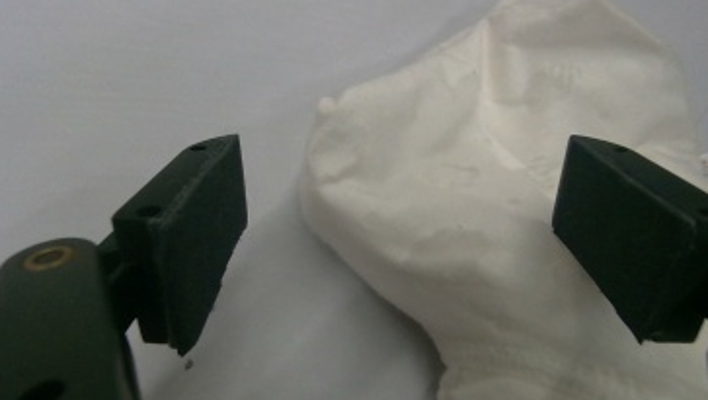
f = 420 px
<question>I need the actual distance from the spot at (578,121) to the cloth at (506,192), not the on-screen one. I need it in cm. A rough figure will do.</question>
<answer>4 cm</answer>
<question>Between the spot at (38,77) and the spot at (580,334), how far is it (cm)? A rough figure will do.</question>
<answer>About 16 cm.</answer>
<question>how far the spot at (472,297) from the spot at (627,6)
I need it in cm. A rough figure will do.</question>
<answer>About 20 cm apart.</answer>
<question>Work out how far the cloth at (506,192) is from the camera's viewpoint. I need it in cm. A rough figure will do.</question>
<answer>I'd estimate 11 cm.</answer>
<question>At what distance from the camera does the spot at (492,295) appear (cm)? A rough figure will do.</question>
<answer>9 cm from the camera.</answer>
